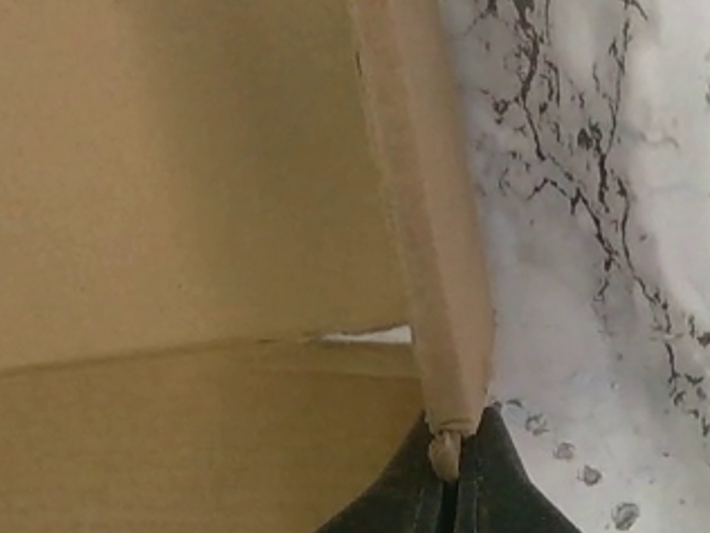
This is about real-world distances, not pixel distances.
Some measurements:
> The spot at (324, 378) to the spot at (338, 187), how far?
3.9 centimetres.
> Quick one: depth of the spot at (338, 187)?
17.1 centimetres.
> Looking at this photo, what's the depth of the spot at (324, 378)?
18.1 centimetres.
